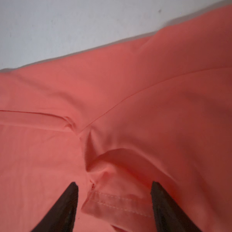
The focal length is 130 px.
Q: The gripper should point straight at the stitched hem at pixel <115, 202>. How far must it move in each in-plane direction? Answer in a sentence.
A: Centering the claw on the stitched hem at pixel <115, 202> means moving it 0.003 meters to the right and 0.020 meters down.
